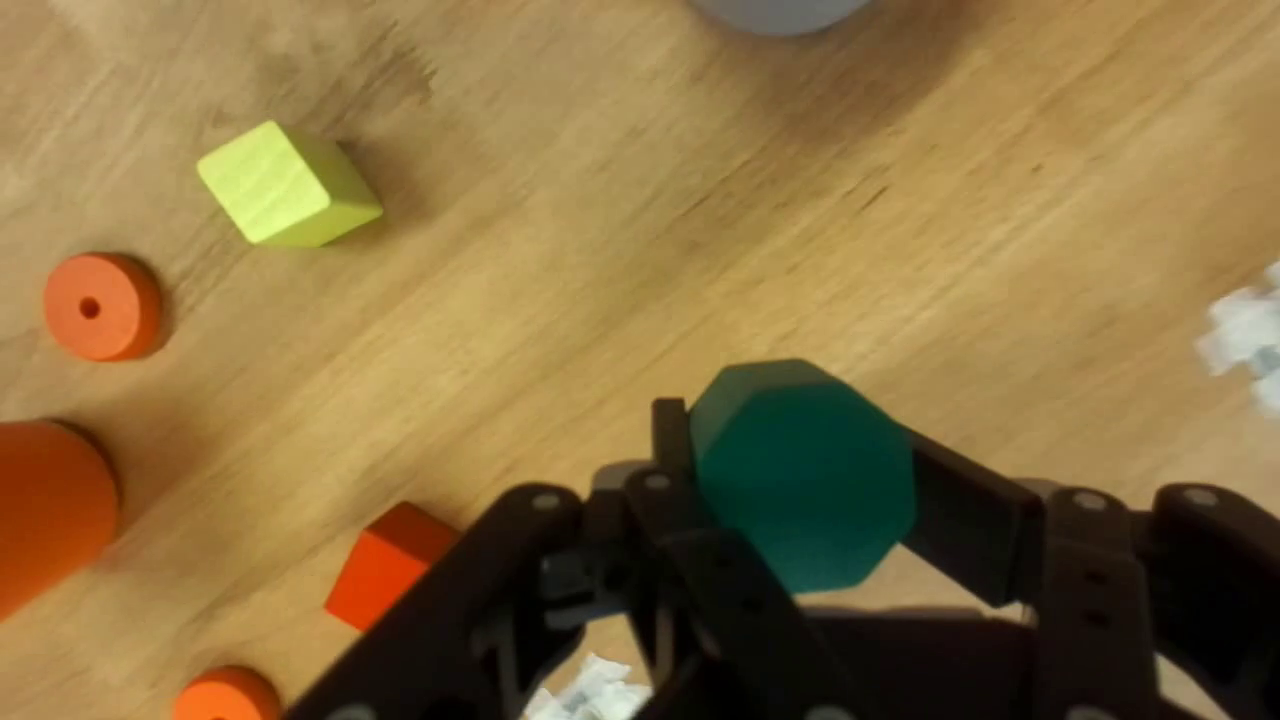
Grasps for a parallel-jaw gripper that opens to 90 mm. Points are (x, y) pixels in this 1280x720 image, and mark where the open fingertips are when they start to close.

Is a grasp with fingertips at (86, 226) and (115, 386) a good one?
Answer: Yes

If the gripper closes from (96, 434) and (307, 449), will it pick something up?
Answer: No

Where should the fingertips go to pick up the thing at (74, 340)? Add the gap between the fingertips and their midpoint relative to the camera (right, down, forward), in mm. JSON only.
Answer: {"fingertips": [[23, 309], [203, 301]], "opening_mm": 68, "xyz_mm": [-183, -20, 254]}

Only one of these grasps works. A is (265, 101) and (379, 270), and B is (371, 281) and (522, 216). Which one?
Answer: A

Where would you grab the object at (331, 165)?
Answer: [[284, 102], [345, 278]]

